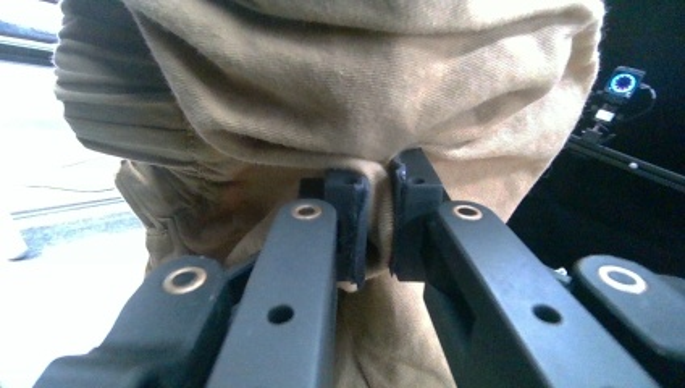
distance camera the surface at x=414, y=193
A rough figure will do. Write numbers in words. nine centimetres
distance camera the surface at x=642, y=246
A rough figure will do. Write numbers in words. one hundred sixteen centimetres
distance camera the surface at x=446, y=123
A rough figure will do. Write numbers in words. ten centimetres
distance camera the surface at x=590, y=214
A rough figure will do. Write numbers in words. one hundred fourteen centimetres
distance camera the surface at x=422, y=131
A rough figure will do. Write numbers in words. ten centimetres
